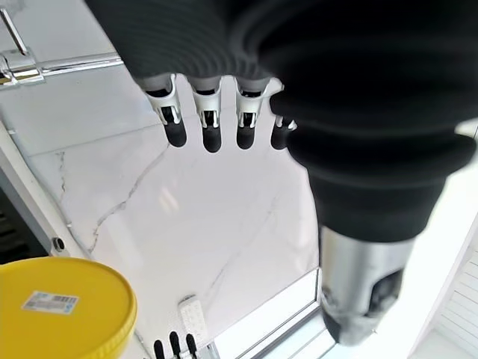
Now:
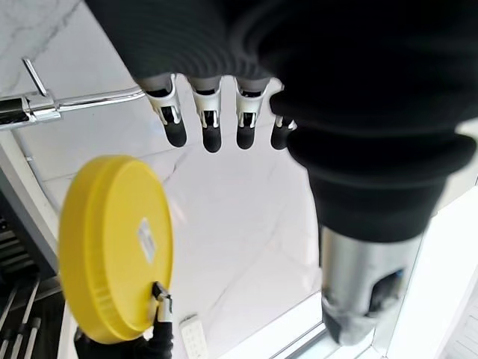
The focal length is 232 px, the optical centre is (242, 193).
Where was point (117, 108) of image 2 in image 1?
[105, 76]
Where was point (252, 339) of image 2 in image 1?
[249, 317]
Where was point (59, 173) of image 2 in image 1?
[45, 148]
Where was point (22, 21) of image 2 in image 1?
out of view
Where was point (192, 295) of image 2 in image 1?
[190, 275]
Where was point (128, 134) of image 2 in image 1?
[119, 106]
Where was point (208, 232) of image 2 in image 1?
[206, 212]
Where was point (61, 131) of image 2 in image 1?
[45, 101]
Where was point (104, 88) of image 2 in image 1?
[90, 53]
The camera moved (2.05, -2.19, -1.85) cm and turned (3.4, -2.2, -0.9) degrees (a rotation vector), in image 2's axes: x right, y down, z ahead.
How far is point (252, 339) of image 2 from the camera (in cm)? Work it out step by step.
Match in image 1: (249, 317)
Lens distortion: small
Corrected for the turn = (249, 317) rotated by (-3.4, 2.2, 0.9) degrees = (256, 336)
Disparity in x = 256 - 252 = 4 px, too small to triangulate
Depth ≈ 99.5 cm
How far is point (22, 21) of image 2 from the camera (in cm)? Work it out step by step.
Match in image 1: out of view, so can't triangulate
Depth ≈ 37.5 cm
